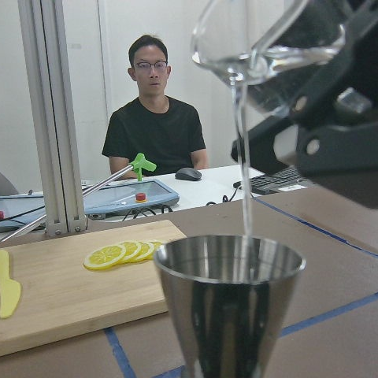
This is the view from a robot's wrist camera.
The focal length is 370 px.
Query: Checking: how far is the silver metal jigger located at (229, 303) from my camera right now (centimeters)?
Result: 12.0 centimeters or so.
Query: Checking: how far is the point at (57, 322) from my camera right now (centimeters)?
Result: 38.2 centimeters or so.
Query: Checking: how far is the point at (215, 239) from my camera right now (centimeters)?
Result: 16.2 centimeters or so.
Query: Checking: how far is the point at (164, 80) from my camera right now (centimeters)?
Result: 171.8 centimeters or so.
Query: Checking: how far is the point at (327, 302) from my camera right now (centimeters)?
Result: 43.4 centimeters or so.
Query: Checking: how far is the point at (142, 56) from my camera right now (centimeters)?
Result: 166.1 centimeters or so.
